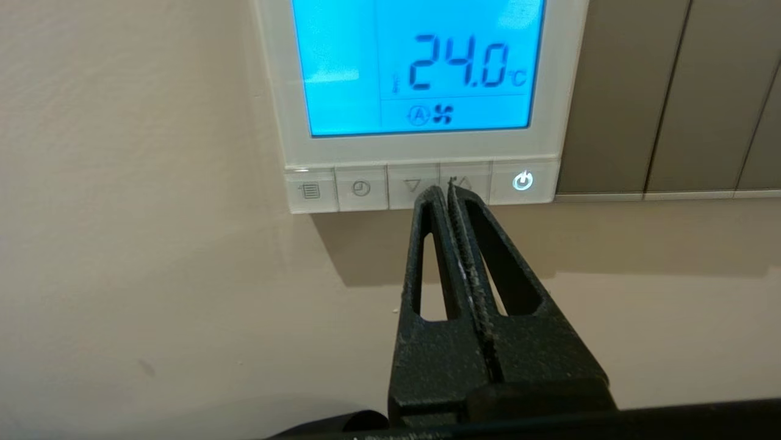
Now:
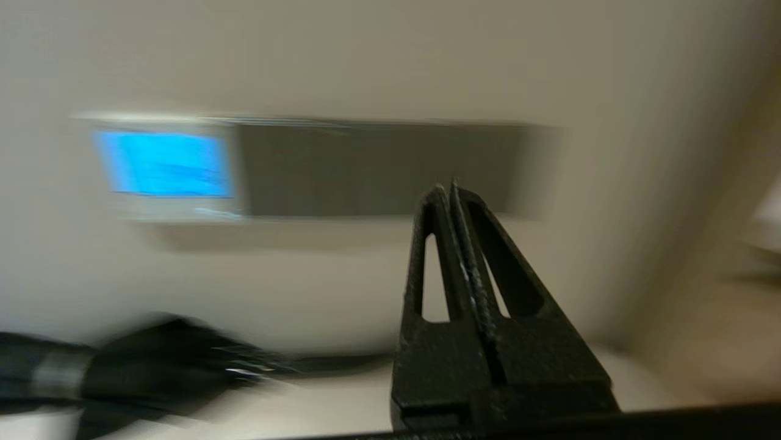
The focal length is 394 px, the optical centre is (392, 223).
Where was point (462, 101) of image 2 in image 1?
out of view
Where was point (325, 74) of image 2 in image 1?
out of view
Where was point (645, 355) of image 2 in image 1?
out of view
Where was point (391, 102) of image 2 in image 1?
out of view
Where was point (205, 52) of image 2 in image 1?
out of view
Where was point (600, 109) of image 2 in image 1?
out of view
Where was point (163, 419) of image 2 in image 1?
out of view
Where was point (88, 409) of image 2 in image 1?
out of view
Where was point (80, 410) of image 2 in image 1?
out of view
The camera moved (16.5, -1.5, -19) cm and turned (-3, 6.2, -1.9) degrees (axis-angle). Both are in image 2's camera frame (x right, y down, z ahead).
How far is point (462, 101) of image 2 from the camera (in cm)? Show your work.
In image 1: out of view, so can't triangulate
Estimated depth: about 31.4 cm
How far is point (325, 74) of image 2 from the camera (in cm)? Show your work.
In image 1: out of view, so can't triangulate
Estimated depth: about 29.4 cm
